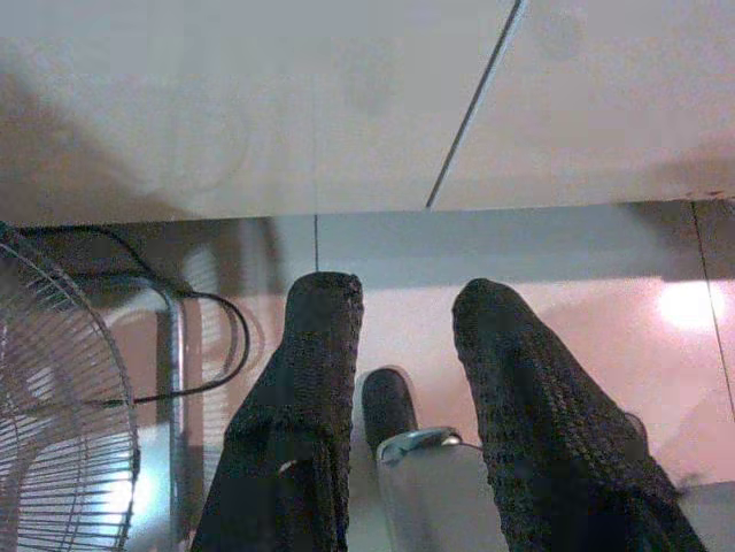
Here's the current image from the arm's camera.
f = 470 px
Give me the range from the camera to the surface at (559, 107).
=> 35.2 centimetres.
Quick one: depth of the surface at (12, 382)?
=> 56.5 centimetres.
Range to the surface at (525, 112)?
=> 35.6 centimetres.
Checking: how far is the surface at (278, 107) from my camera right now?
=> 33.7 centimetres.
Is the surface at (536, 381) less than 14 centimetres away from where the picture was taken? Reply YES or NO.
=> YES.
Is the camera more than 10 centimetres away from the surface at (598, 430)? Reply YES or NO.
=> NO.
